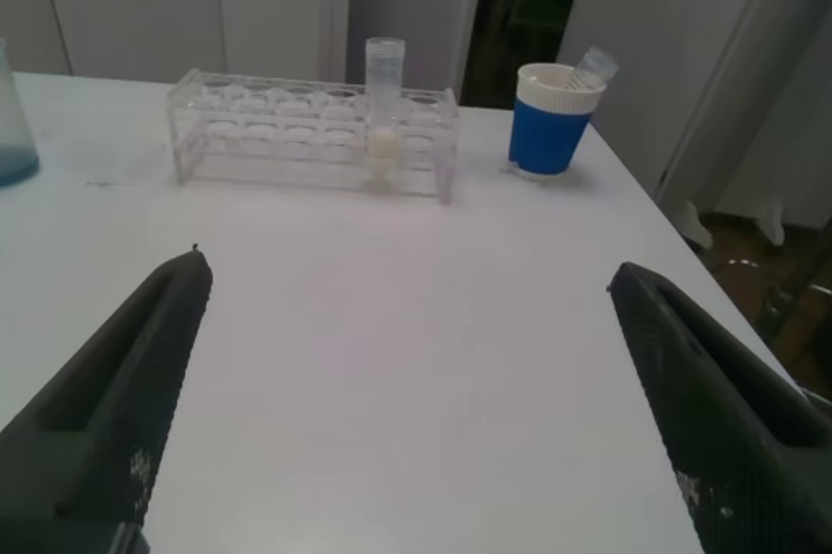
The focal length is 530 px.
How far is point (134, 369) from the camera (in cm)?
8.6
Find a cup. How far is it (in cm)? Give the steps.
Position in the image: (553, 106)
Endpoints: (517, 173), (567, 67)
Apparent size = sqrt((567 - 517)^2 + (173 - 67)^2) = 117 px
True size ≈ 10.5 cm
Depth = focal length * true size / apparent size = 530 * 10.5 / 117 = 47.6 cm
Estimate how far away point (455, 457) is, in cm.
26.2
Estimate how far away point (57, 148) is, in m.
0.493
